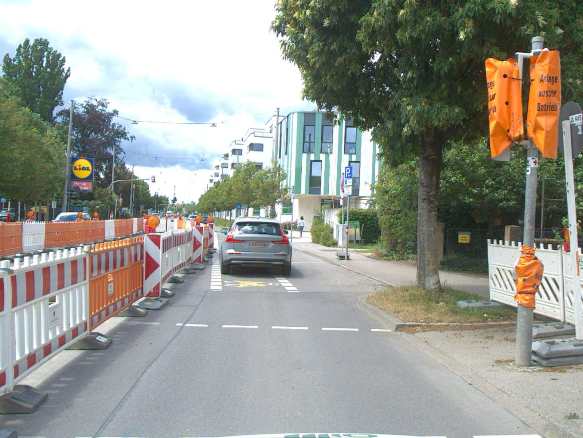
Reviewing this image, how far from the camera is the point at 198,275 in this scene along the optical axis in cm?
1492

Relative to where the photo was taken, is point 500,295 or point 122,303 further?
point 500,295

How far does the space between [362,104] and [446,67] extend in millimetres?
4644

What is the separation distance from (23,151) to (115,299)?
33963 mm

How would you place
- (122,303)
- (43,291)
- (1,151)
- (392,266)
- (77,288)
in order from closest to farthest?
1. (43,291)
2. (77,288)
3. (122,303)
4. (392,266)
5. (1,151)

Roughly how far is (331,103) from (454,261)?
9.06 m

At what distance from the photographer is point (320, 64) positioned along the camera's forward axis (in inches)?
358

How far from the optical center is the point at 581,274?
6.40 meters

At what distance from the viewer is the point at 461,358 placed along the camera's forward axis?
6579 mm

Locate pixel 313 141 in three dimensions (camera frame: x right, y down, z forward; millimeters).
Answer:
(2213, -7297, 58295)

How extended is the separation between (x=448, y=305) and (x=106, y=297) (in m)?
5.35

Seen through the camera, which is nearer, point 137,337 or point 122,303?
point 137,337

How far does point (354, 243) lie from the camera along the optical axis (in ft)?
98.6

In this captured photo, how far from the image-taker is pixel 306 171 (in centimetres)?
5821

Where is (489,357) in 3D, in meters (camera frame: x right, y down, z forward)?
(2.20, 1.47, 6.51)

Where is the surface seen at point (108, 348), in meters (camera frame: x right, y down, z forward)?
(-2.07, 1.39, 6.69)

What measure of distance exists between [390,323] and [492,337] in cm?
155

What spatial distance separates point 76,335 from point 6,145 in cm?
2829

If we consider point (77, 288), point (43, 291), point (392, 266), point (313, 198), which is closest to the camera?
point (43, 291)

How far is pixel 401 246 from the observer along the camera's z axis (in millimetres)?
21645

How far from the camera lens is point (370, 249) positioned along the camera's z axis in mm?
27547

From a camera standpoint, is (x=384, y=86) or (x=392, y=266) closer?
(x=384, y=86)

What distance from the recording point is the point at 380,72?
9640 mm
